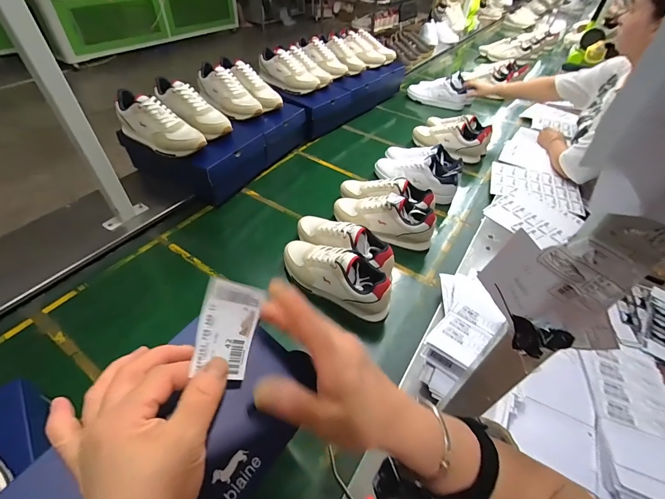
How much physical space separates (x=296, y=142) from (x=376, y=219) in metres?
0.49

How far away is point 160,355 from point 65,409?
6.5cm

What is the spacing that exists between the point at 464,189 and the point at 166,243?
3.241 ft

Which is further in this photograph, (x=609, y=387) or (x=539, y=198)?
(x=539, y=198)

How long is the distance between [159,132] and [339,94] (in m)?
0.72

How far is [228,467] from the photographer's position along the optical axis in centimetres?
23.7

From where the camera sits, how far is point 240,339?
24.2 cm

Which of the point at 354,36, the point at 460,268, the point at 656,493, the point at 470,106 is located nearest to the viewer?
the point at 656,493

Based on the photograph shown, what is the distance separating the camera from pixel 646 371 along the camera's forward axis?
0.62 meters

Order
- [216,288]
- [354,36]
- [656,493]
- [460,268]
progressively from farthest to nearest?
[354,36] > [460,268] > [656,493] > [216,288]

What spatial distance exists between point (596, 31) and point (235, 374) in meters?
2.53

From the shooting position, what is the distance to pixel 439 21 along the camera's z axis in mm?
2263

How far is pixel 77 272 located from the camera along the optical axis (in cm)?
75.0

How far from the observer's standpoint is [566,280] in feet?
0.78

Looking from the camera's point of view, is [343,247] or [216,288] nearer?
[216,288]

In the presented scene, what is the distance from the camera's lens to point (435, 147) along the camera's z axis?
3.478 ft

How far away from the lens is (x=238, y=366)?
239 mm

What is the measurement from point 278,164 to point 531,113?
4.631 feet

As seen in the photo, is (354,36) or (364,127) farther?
(364,127)

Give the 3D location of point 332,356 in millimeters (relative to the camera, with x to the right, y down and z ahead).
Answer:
(0, 73, 220)

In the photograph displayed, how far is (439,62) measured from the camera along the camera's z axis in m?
2.32

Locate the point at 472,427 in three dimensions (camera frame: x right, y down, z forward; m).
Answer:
(0.123, 0.155, 0.282)

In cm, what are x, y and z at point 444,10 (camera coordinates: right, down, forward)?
(79.1, -167.8, 226.7)
